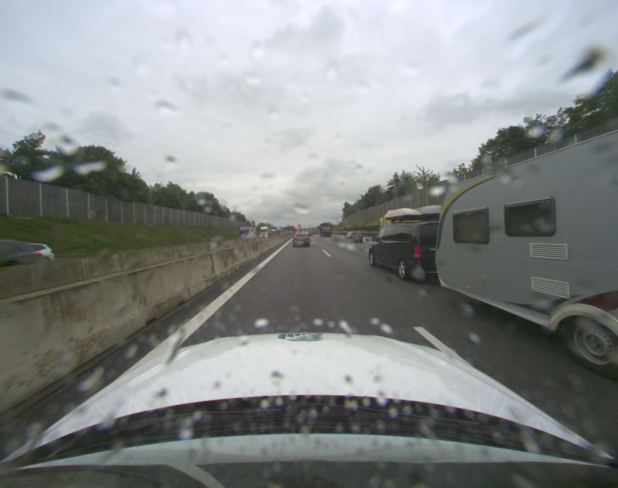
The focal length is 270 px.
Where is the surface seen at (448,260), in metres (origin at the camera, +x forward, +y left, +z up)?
(6.49, -3.21, -0.37)

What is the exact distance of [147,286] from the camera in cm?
465

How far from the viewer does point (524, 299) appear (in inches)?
151

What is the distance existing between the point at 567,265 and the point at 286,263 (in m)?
10.9

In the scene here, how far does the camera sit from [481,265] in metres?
4.67

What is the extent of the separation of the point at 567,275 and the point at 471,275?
5.56 ft

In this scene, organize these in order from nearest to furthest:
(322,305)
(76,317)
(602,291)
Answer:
(602,291) < (76,317) < (322,305)

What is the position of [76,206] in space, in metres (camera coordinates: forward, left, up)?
(39.42, 35.53, 5.60)

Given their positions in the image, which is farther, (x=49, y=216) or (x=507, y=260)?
(x=49, y=216)

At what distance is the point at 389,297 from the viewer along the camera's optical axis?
6.32 m

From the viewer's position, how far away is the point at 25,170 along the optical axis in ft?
113

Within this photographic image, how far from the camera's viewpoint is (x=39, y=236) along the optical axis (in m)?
29.3

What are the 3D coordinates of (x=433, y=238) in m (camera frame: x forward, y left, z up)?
(6.68, -2.98, 0.13)

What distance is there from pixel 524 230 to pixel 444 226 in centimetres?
267

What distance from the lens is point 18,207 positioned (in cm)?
3108

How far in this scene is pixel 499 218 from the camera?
166 inches

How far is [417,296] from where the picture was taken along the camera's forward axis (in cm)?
646

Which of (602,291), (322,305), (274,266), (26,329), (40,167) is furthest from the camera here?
(40,167)

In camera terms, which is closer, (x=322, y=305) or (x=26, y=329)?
(x=26, y=329)

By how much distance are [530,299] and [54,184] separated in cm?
5348

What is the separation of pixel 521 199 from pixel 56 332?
5.90 meters

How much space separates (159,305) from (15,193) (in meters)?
42.1

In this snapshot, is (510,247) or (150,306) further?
(150,306)
